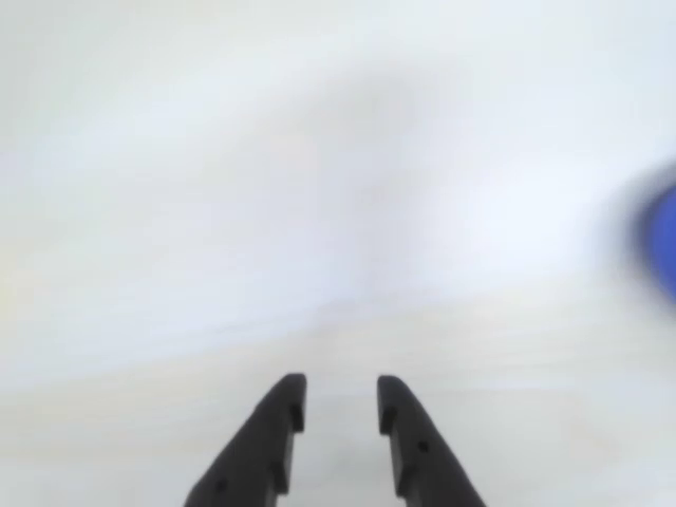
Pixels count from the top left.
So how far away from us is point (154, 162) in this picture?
approx. 18.3 cm

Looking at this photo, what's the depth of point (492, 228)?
approx. 14.5 cm

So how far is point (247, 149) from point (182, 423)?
approx. 12.9 cm

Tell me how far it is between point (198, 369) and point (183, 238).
approx. 6.2 cm

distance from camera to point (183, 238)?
approx. 17.4 cm

